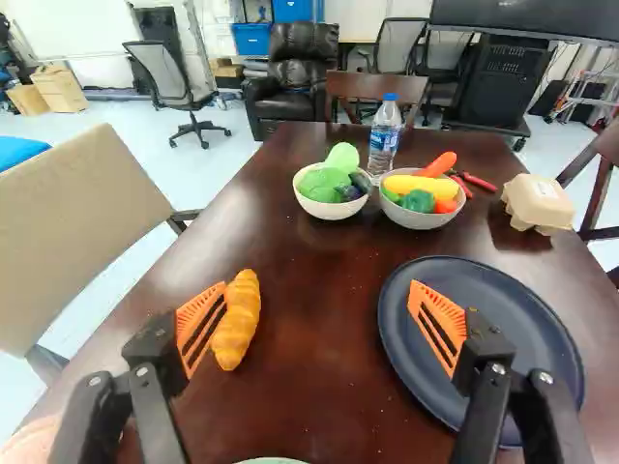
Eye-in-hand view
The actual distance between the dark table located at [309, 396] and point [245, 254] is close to 25.9 cm.
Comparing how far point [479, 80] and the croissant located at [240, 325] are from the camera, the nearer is the croissant located at [240, 325].
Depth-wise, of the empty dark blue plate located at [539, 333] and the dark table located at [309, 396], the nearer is the dark table.
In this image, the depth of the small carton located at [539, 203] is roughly 42.6 cm.
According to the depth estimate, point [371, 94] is 82.2 cm from the camera.
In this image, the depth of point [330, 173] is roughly 44.9 cm.
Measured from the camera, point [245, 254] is 43.0 cm away.
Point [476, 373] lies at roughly 10.7 cm from the camera.
